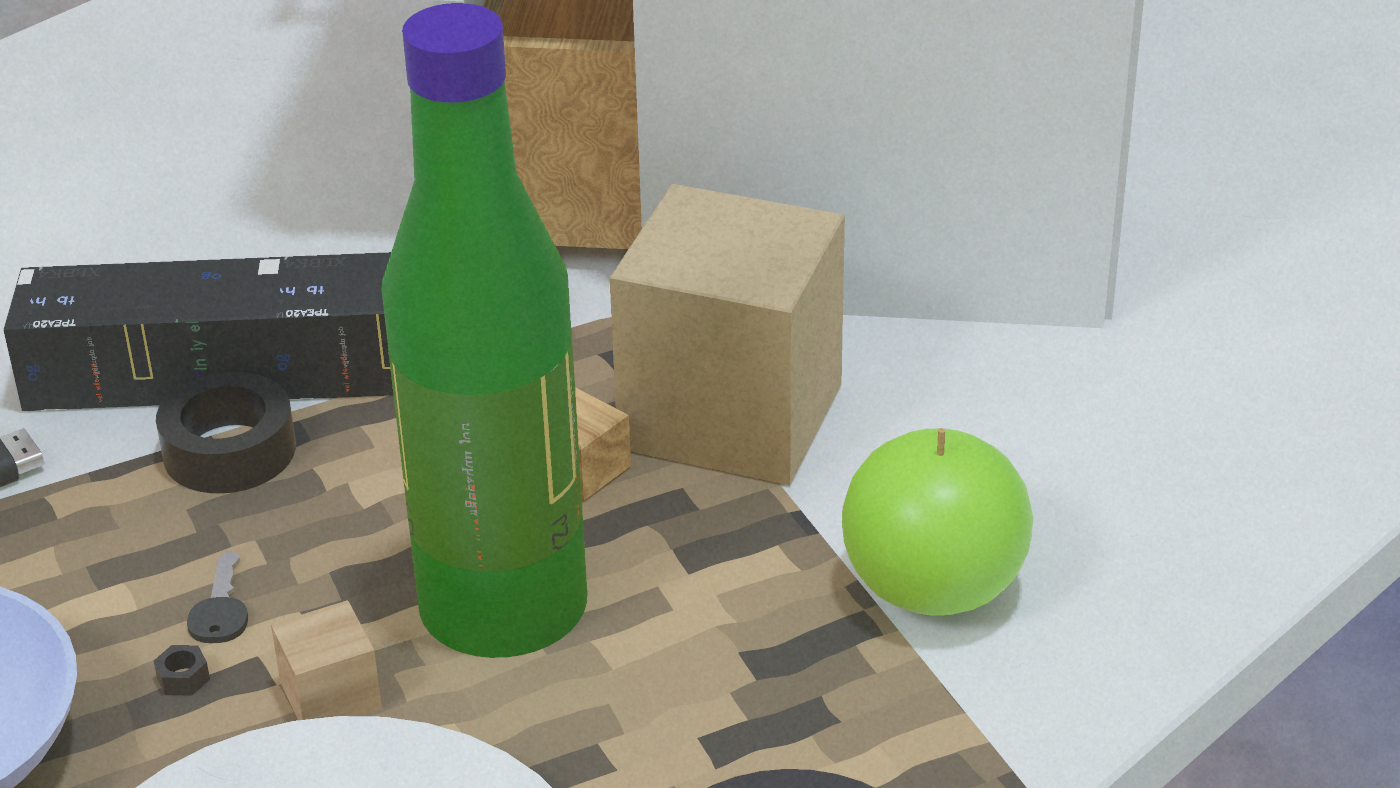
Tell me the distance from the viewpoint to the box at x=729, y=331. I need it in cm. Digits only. 91.8
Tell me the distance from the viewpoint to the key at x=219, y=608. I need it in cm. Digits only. 90.2
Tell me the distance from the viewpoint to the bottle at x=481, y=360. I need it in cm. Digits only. 80.5
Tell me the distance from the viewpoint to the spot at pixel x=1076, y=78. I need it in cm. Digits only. 96.0
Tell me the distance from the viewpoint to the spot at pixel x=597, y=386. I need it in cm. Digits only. 100.4
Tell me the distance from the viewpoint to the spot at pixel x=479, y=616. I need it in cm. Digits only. 87.2
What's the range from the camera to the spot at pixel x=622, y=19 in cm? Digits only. 120.2
